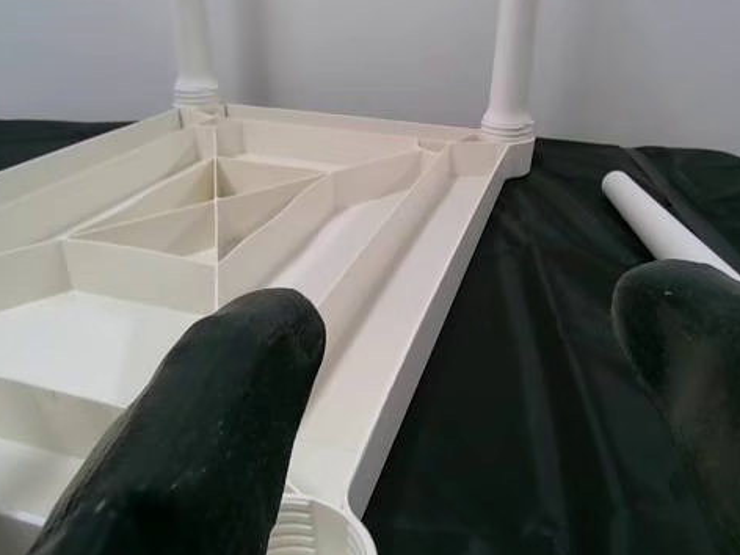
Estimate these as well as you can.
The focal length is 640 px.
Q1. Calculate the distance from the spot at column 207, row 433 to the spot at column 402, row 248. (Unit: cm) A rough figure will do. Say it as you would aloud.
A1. thirty-five centimetres

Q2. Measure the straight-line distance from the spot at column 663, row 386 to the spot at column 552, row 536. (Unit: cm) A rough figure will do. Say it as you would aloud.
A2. sixteen centimetres

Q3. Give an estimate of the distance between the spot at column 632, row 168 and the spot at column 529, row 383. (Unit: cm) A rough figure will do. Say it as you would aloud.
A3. thirty-seven centimetres

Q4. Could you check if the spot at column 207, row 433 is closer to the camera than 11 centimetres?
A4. yes

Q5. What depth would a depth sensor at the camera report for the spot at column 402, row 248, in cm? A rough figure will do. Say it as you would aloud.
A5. forty-one centimetres

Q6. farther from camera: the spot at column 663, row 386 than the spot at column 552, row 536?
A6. no

